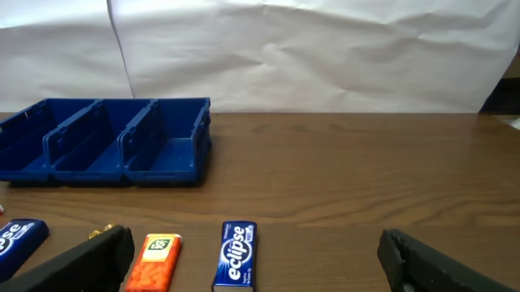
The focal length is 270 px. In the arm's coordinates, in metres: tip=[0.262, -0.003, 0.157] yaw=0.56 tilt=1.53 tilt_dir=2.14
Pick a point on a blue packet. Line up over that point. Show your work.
Blue packet: pixel (237, 259)
Where the gripper would land: below the picture
Offset right in the picture: about -0.023 m
Offset up in the picture: about 0.095 m
Picture right, in the arm's axes = (cos(yaw), sin(yaw)) = (cos(0.56), sin(0.56)) = (0.847, 0.531)
Picture up, in the arm's axes = (-sin(yaw), cos(yaw)) = (-0.531, 0.847)
Move = offset right * picture right + offset up * picture up = -0.023 * (0.847, 0.531) + 0.095 * (-0.531, 0.847) = (-0.070, 0.068) m
Target = tip + move = (0.262, -0.003) + (-0.070, 0.068) = (0.192, 0.065) m
Length of the move = sqrt((-0.070)^2 + 0.068^2) = 0.098 m
Lined up before moving (within 0.02 m)? 0.098 >= 0.02, so no
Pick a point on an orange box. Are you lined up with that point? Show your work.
Orange box: pixel (152, 271)
Where the gripper would land: below the picture
Offset right in the picture: about -0.105 m
Offset up in the picture: about 0.085 m
Picture right, in the arm's axes = (cos(yaw), sin(yaw)) = (cos(0.56), sin(0.56)) = (0.847, 0.531)
Picture up, in the arm's axes = (-sin(yaw), cos(yaw)) = (-0.531, 0.847)
Move = offset right * picture right + offset up * picture up = -0.105 * (0.847, 0.531) + 0.085 * (-0.531, 0.847) = (-0.134, 0.016) m
Target = tip + move = (0.262, -0.003) + (-0.134, 0.016) = (0.128, 0.013) m
Length of the move = sqrt((-0.134)^2 + 0.016^2) = 0.135 m
Lined up (within 0.02 m)? 0.135 >= 0.02, so no
